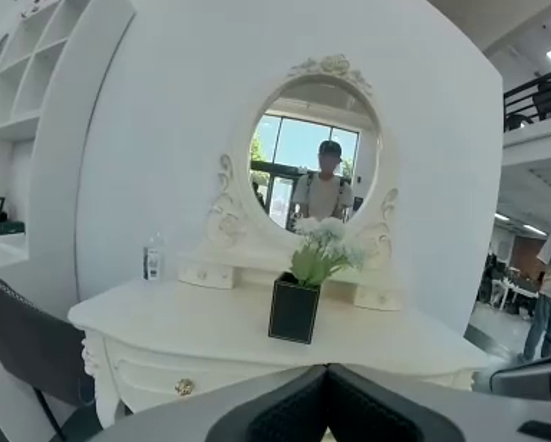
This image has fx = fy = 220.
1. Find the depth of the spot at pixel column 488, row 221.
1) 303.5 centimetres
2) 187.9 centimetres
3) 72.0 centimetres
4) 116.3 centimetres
3
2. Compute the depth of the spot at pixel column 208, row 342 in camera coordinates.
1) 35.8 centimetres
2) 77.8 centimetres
1
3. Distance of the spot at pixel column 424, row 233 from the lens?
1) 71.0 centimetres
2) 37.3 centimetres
1
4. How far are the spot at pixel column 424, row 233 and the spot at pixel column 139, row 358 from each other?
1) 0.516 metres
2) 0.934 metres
2
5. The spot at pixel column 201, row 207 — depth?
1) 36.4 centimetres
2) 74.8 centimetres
2
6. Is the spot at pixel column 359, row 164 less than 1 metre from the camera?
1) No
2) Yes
2
